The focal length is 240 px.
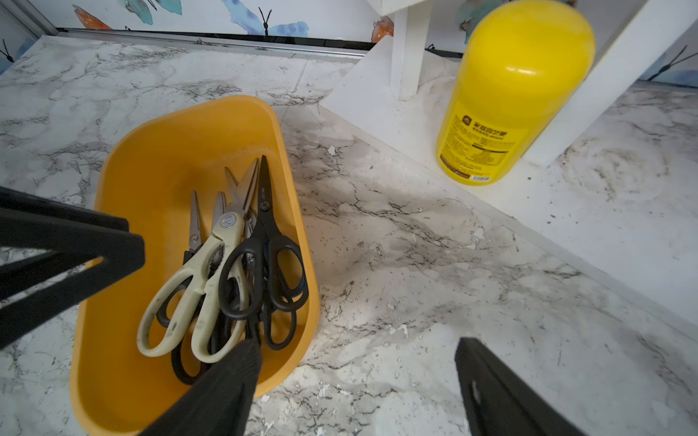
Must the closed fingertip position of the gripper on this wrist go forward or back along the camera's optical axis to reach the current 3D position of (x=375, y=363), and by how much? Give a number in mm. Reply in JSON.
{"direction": "forward", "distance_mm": 106}

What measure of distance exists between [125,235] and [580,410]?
314 millimetres

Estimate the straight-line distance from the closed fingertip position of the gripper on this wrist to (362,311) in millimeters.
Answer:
126

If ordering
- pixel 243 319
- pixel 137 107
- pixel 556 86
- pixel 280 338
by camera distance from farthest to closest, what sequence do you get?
pixel 137 107 → pixel 280 338 → pixel 243 319 → pixel 556 86

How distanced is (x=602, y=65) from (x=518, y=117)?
65mm

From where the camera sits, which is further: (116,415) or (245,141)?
(245,141)

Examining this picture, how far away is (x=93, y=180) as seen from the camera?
299 millimetres

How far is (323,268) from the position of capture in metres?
0.236

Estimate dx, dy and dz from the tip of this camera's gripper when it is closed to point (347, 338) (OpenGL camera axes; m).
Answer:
(-0.003, -0.047, -0.115)

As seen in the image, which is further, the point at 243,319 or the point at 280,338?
the point at 280,338

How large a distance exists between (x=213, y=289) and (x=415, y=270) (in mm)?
174

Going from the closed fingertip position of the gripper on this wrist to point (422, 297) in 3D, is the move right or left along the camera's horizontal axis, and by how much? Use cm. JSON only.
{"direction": "right", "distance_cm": 6.4}

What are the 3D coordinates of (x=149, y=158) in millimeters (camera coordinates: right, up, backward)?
(-191, 52, -232)

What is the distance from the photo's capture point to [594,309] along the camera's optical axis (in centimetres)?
20.3

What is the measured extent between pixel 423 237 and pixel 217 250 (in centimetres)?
19.2

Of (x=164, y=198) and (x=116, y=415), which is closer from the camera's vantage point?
(x=116, y=415)

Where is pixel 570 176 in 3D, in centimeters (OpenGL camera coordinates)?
(21.3, 3.6, -23.6)

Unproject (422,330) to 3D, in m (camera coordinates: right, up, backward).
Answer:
(0.062, -0.090, -0.208)

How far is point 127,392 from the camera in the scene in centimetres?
16.3

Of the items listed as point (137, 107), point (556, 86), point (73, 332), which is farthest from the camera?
point (137, 107)

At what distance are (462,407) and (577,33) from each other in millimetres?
241

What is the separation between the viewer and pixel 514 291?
0.214 meters

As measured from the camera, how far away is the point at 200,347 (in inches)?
6.94

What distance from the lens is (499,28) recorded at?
0.148 m

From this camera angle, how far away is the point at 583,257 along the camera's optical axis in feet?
0.677

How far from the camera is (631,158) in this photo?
23.8 centimetres

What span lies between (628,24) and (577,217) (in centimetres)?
13.7
